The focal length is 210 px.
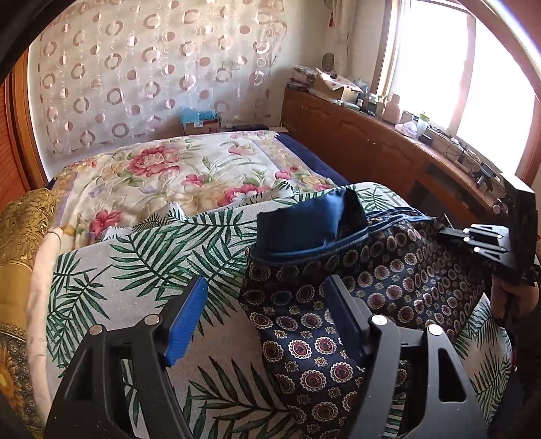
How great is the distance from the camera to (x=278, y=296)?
153 millimetres

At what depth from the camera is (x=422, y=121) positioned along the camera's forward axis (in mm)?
983

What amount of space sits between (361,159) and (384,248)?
51.13 inches

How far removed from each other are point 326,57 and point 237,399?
234.6cm

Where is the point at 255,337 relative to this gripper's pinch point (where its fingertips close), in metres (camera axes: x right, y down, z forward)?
(-0.007, 0.048, 0.011)

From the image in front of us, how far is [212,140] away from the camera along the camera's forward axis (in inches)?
41.07

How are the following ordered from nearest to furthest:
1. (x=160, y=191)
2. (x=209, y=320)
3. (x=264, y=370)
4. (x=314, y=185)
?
(x=264, y=370)
(x=209, y=320)
(x=160, y=191)
(x=314, y=185)

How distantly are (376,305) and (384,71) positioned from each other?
1891 mm

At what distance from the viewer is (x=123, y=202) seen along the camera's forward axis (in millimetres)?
607

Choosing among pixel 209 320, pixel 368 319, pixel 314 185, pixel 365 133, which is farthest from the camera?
pixel 365 133

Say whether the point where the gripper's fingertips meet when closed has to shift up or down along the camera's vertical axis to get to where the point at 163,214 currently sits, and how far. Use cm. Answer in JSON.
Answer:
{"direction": "up", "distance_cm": 6.9}

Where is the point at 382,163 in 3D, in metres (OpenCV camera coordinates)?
(0.738, -0.400, 1.123)

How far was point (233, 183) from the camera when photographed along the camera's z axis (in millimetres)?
749

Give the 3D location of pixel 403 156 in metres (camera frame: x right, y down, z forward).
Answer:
(0.813, -0.418, 0.981)

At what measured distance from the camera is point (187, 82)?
1.300 metres

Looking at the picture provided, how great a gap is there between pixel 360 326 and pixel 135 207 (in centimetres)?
70.2

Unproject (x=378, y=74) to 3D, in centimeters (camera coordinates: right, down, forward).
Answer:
(92.5, -124.6, 117.2)

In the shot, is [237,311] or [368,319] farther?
[237,311]

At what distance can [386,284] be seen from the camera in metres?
0.162

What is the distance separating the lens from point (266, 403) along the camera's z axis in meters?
0.105

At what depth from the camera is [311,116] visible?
1.535 m

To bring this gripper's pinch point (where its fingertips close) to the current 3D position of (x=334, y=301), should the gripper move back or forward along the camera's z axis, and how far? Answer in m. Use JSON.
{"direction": "back", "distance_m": 0.036}

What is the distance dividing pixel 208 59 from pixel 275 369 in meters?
1.875

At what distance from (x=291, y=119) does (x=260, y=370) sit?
6.578 ft

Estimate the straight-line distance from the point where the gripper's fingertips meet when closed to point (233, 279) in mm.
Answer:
54

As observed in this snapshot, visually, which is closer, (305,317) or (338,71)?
(305,317)

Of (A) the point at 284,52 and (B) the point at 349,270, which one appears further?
(A) the point at 284,52
